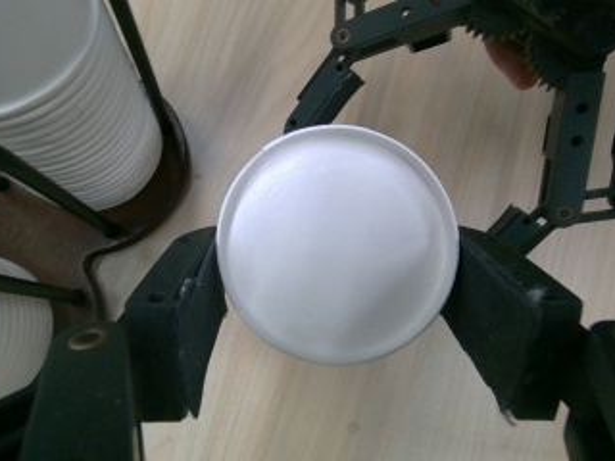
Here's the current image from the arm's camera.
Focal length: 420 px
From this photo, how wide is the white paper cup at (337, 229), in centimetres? 5.2 cm
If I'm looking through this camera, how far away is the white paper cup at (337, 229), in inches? 3.5 in
